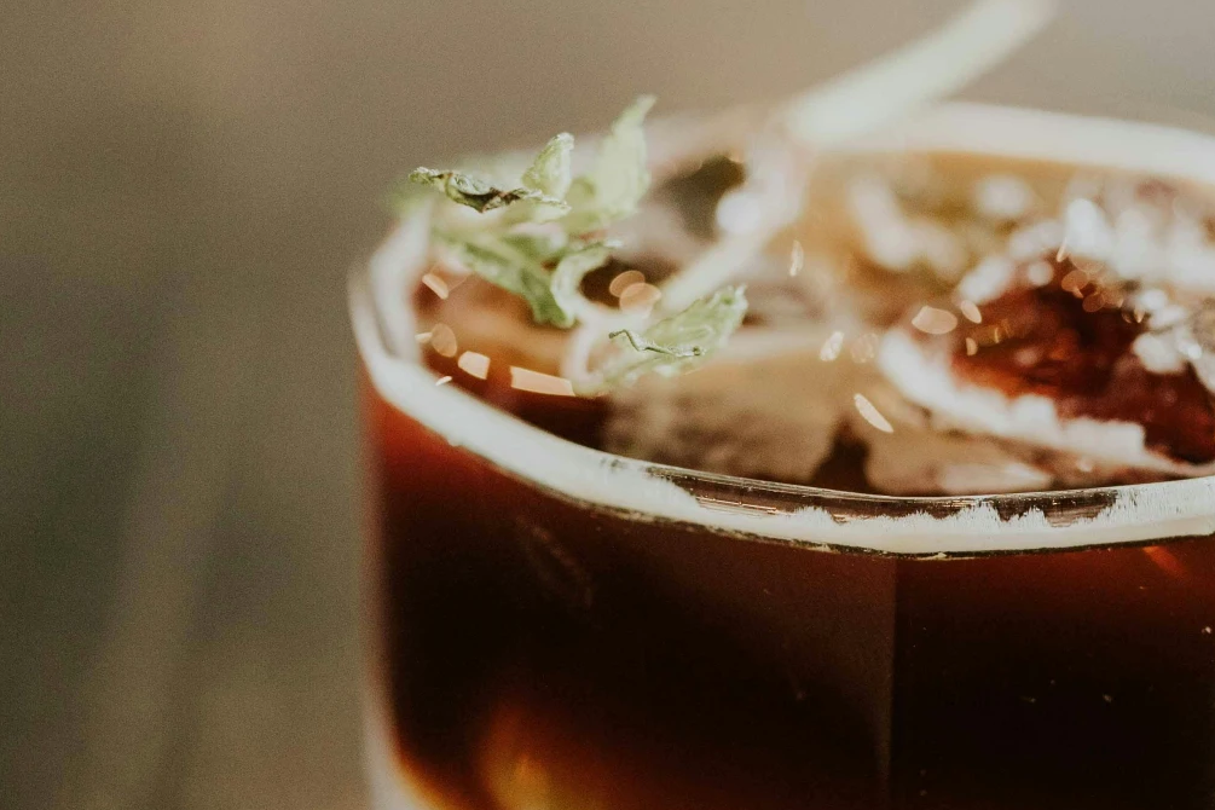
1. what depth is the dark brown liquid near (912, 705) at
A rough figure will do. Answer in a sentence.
The dark brown liquid near (912, 705) sits about 0.25 m away.
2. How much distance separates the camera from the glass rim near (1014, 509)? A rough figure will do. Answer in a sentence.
I'd say 0.25 m.
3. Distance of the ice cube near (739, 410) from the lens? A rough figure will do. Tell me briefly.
Roughly 0.27 m from the viewpoint.
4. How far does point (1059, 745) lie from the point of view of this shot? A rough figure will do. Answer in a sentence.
Its depth is about 0.25 m.
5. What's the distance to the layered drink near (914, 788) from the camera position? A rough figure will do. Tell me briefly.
Roughly 0.25 m.
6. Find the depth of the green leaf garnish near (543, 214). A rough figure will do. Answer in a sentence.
That's 0.27 m.
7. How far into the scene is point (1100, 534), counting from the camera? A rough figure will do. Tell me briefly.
Approximately 0.25 m.
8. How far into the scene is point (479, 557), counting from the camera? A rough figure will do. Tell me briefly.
Estimated at 0.27 m.
